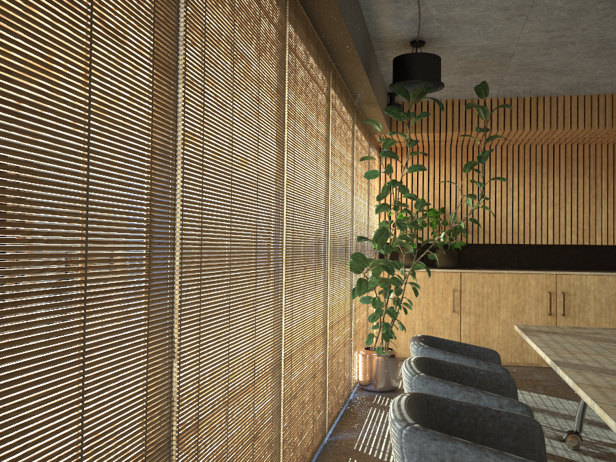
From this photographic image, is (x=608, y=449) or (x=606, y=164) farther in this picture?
(x=606, y=164)

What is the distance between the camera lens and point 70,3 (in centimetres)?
145

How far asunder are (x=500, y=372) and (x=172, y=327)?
2407 mm

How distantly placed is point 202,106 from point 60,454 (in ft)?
4.34

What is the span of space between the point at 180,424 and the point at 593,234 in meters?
7.83

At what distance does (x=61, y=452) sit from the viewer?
1429 mm

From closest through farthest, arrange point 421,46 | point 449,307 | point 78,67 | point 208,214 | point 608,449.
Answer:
point 78,67 → point 208,214 → point 608,449 → point 421,46 → point 449,307

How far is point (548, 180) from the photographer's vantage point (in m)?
8.64

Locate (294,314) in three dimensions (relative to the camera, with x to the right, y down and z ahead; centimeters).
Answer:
(-8, 52, 378)

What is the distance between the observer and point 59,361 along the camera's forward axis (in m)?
1.42

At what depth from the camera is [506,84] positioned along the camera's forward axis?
7.09 meters

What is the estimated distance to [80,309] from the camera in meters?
1.50

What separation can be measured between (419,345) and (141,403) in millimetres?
2436

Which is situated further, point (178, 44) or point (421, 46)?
point (421, 46)

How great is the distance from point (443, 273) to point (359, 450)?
13.5 ft

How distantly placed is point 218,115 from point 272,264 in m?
1.03

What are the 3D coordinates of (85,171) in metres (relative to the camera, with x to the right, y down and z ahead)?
(-0.55, -0.15, 1.52)

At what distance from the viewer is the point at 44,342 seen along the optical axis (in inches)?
53.7

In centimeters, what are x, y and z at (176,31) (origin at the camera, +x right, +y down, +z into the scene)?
(-44, -67, 203)

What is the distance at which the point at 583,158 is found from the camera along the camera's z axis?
8.74 m

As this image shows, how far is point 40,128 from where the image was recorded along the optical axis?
135cm

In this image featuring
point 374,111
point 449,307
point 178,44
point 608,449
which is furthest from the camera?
point 449,307

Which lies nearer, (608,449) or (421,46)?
(608,449)
